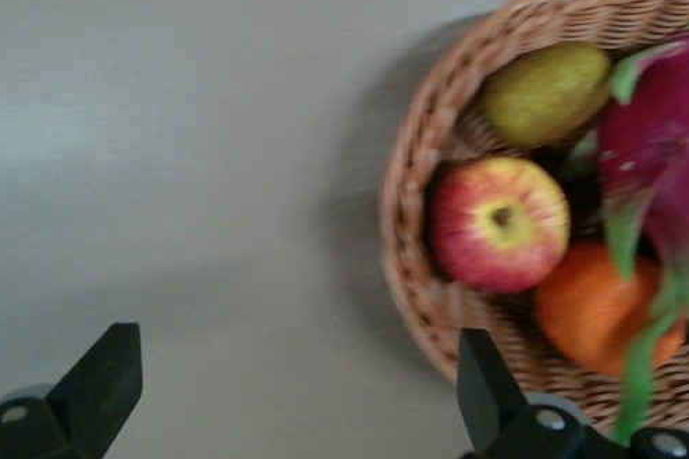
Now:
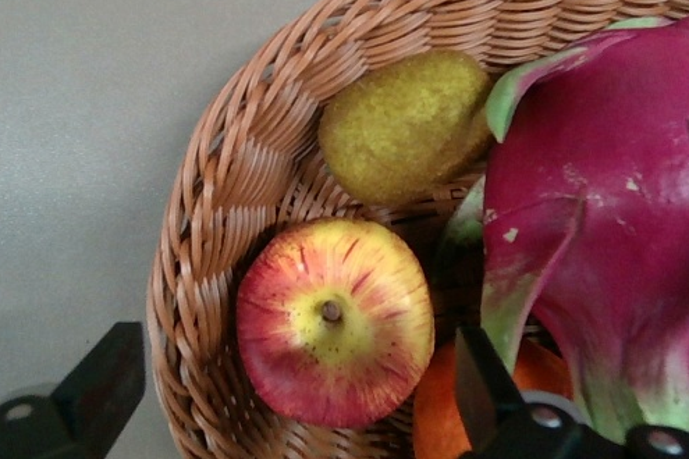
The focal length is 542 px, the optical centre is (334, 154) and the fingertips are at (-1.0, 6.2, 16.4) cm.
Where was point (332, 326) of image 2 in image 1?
[502, 225]
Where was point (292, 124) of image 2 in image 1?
[469, 92]
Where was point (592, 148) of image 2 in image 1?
[686, 109]
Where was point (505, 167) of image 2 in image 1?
[621, 122]
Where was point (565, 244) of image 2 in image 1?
[667, 171]
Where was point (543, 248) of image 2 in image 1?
[651, 174]
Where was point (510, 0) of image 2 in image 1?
[625, 7]
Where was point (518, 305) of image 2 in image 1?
[634, 211]
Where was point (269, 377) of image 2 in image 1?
[462, 257]
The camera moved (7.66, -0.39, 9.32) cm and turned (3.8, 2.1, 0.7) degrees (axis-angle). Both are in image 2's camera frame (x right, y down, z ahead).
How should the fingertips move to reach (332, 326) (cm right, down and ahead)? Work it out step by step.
Match in image 1: (502, 225)
Lens distortion: small
Corrected for the turn = (502, 225) rotated by (-3.8, -2.1, -0.7) degrees = (483, 259)
Shift in x = 483 - 332 = 151 px
Pixels from centre = 483 - 334 = 149 px
Depth = (focal length * move right - pixels from centre * move ahead) / shift = (542 * 7.66 - 149 * 9.32) / 151 = (4151.72 - 1388.68) / 151 = 2763.04 / 151 = 18.3 cm
Right of the camera = (x - centre x) * depth / focal length = (332 - 334) * 18.3 / 542 = -0.1 cm
Down from the camera = (y - centre y) * depth / focal length = (326 - 154) * 18.3 / 542 = 5.8 cm
From the fingertips = (right, down, depth) - fingertips = (-0.1, 5.8, 18.3) - (-1.0, 6.2, 16.4) = (0.9, -0.4, 1.9) cm
Between the fingers? no
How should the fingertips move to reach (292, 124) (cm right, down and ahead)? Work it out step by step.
Match in image 1: (469, 92)
Lens distortion: small
Corrected for the turn = (469, 92) rotated by (-3.8, -2.1, -0.7) degrees = (447, 127)
Shift in x = 447 - 292 = 155 px
Pixels from centre = 447 - 334 = 113 px
Depth = (focal length * move right - pixels from centre * move ahead) / shift = (542 * 7.66 - 113 * 9.32) / 155 = (4151.72 - 1053.16) / 155 = 3098.56 / 155 = 20.0 cm
Right of the camera = (x - centre x) * depth / focal length = (292 - 334) * 20.0 / 542 = -1.5 cm
Down from the camera = (y - centre y) * depth / focal length = (124 - 154) * 20.0 / 542 = -1.1 cm
From the fingertips = (right, down, depth) - fingertips = (-1.5, -1.1, 20.0) - (-1.0, 6.2, 16.4) = (-0.5, -7.3, 3.6) cm
Between the fingers? no
